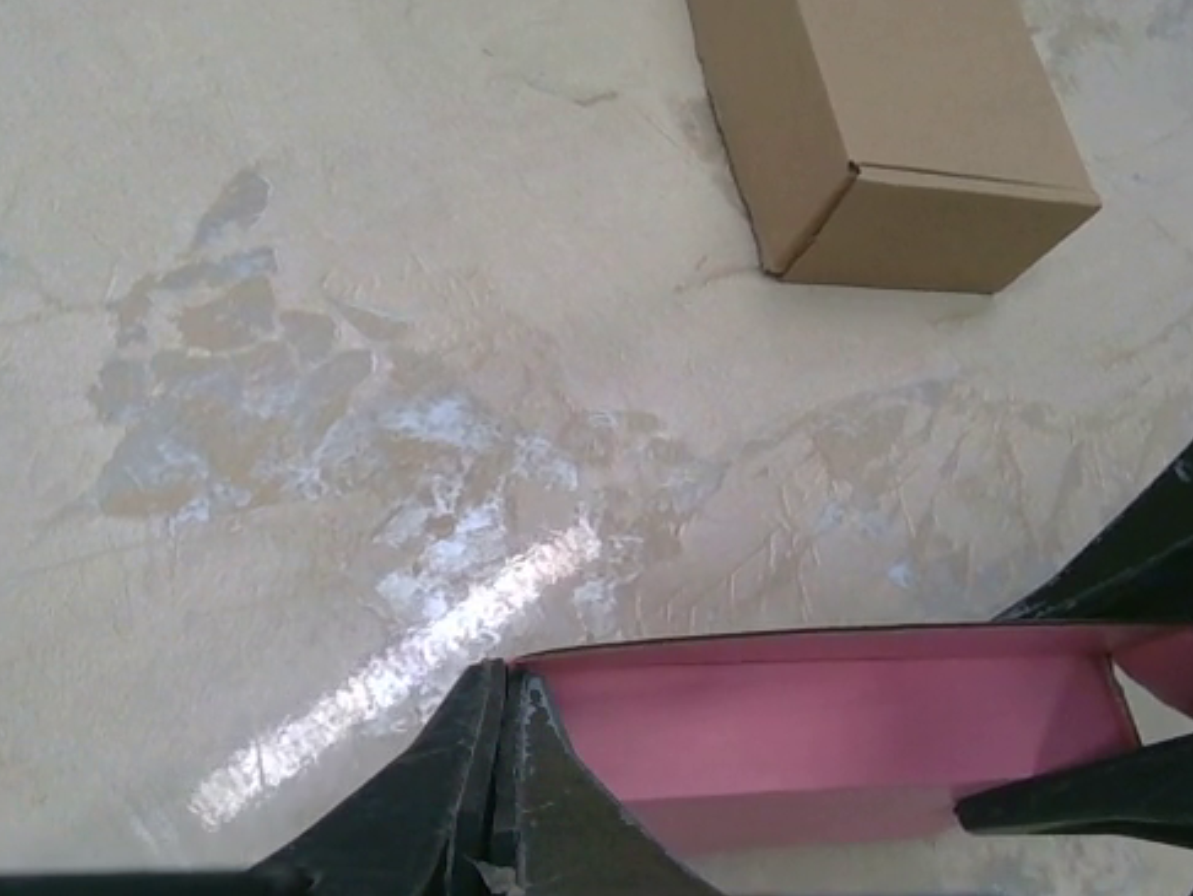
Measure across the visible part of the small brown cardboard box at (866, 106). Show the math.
Real size ≈ 10.8 cm
Edge pixels: (726, 149), (1036, 54)
Apparent size = √((1036 - 726)² + (149 - 54)²) = 324 px
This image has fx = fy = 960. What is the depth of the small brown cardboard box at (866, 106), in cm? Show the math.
Distance = focal length · real size / apparent size = 960 · 10.8 / 324 = 32.0 cm
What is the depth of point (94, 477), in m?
0.24
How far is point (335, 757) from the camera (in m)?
0.23
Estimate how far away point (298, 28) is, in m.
0.31
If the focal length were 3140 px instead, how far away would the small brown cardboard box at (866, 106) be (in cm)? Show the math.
Distance = focal length · real size / apparent size = 3140 · 10.8 / 324 = 104.7 cm
